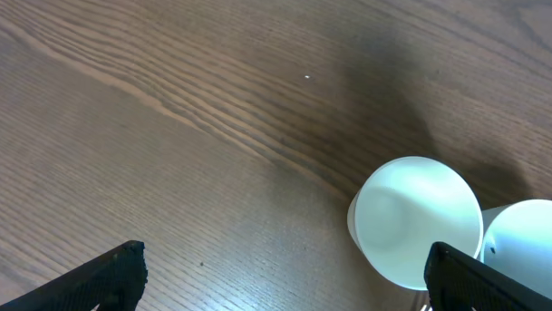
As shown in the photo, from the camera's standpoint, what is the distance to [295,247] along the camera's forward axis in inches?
10.09

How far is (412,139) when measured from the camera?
10.72 inches

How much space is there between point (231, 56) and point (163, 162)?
0.126m

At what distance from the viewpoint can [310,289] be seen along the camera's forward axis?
0.248 meters

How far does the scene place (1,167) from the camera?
28.5 cm

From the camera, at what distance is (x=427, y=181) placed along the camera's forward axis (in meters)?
0.201

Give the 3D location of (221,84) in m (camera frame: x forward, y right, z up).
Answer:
(0.294, -0.054, 0.071)

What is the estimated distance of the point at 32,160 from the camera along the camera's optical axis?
28.6cm

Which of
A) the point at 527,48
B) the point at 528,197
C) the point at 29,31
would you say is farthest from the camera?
the point at 29,31

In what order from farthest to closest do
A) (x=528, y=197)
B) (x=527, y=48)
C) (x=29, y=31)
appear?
(x=29, y=31), (x=527, y=48), (x=528, y=197)

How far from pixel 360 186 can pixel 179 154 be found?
0.559ft

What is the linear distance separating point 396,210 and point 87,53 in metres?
0.347

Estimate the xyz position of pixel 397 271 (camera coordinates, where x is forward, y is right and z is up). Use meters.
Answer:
(0.186, 0.078, -0.074)

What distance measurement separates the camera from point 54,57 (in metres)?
0.310

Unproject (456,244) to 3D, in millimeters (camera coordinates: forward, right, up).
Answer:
(185, 116, -57)

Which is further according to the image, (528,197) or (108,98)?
(108,98)

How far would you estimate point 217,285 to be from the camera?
0.829 feet

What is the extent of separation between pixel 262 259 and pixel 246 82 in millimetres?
168

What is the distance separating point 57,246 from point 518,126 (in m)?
0.438

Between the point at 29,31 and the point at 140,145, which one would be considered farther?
the point at 29,31

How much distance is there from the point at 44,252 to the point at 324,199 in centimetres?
25.6

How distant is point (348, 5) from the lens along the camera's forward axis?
30.8cm

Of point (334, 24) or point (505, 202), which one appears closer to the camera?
point (505, 202)
